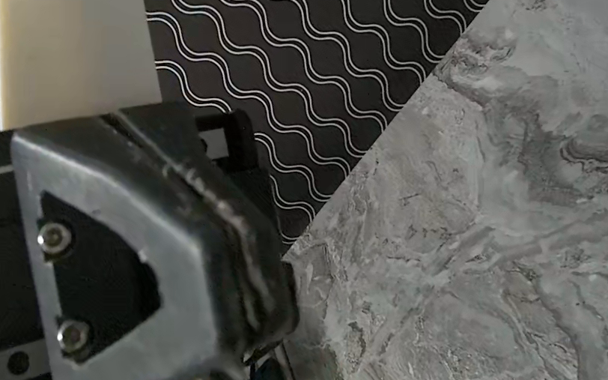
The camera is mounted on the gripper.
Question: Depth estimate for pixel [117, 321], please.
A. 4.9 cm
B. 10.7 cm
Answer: B

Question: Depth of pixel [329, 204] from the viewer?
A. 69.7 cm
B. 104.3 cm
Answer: A

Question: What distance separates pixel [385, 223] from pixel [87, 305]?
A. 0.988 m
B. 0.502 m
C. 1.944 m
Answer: B

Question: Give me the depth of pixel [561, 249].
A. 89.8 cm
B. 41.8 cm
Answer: B

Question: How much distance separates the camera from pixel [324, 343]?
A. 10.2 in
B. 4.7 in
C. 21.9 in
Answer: C

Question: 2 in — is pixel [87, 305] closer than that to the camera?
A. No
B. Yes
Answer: A

